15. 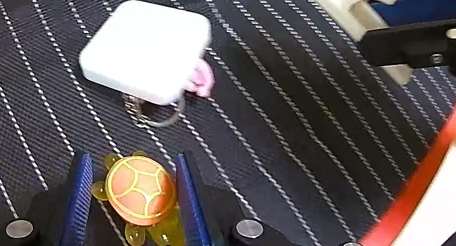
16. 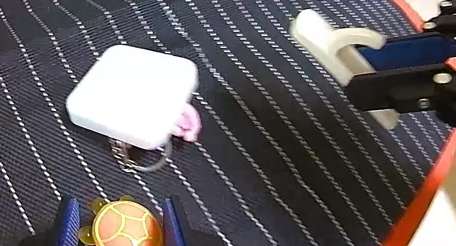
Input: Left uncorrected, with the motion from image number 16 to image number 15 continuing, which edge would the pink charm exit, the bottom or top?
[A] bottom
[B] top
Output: B
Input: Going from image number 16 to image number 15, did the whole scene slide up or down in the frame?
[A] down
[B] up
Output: B
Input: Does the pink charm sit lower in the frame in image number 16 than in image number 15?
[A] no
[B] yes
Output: B
